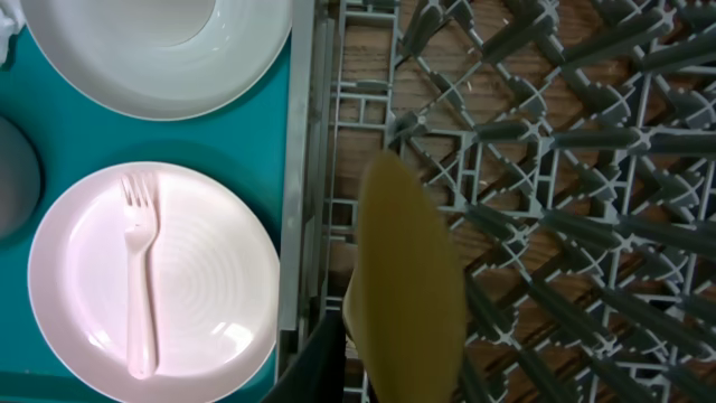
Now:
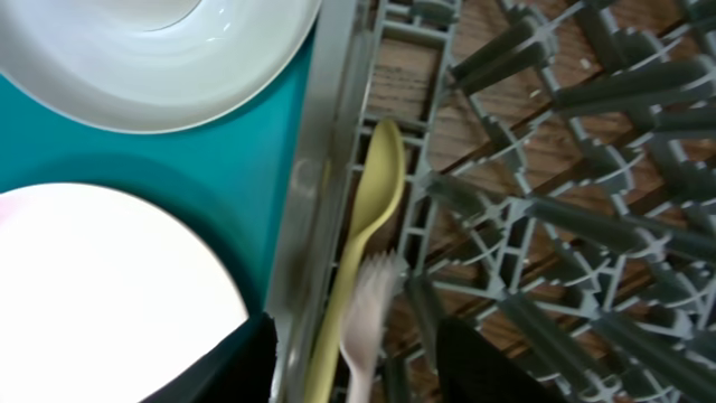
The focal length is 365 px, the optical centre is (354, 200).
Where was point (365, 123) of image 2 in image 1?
[342, 90]
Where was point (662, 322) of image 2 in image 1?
[596, 214]
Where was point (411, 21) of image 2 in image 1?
[365, 9]
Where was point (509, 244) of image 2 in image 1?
[465, 168]
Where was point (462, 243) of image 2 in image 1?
[430, 172]
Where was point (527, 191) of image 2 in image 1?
[472, 125]
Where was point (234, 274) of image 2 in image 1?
[259, 224]
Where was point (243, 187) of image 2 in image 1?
[257, 154]
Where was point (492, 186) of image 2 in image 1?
[449, 127]
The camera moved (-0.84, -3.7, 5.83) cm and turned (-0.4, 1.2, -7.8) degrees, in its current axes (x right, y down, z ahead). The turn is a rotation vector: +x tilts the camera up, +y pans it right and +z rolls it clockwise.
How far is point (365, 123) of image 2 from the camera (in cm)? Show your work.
Same point in image 1: (342, 90)
Lens distortion: small
With the camera's turn undone = (342, 90) rotated by (0.4, -1.2, 7.8) degrees = (350, 86)
Disparity in y = 86 - 123 = -37 px
Pixels from centre = 86 - 200 = -114 px
Depth = (focal length · move down - pixels from centre · move ahead) / disparity = (365 · (-3.7) - (-114) · 5.83) / (-37) = (-1350.5 - (-664.62)) / (-37) = -685.88 / (-37) = 18.5 cm
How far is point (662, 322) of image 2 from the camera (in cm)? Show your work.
Same point in image 1: (596, 214)
Lens distortion: small
With the camera's turn undone = (596, 214) rotated by (0.4, -1.2, 7.8) degrees = (581, 243)
Disparity in x = 581 - 662 = -81 px
Pixels from centre = 581 - 354 = 227 px
Depth = (focal length · move right - pixels from centre · move ahead) / disparity = (365 · (-0.84) - 227 · 5.83) / (-81) = (-306.6 - 1323.41) / (-81) = -1630.01 / (-81) = 20.1 cm
